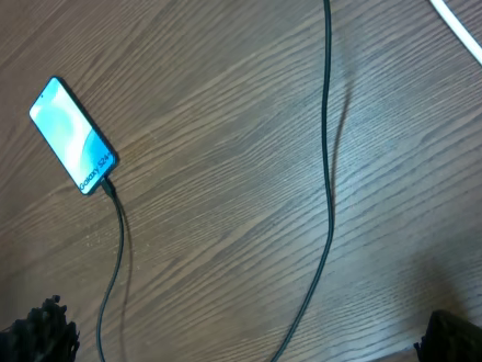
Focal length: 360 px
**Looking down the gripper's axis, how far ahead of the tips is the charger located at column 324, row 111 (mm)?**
about 295 millimeters

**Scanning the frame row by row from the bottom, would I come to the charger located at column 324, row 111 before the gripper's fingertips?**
no

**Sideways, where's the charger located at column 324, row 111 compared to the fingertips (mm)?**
right: 70 millimeters

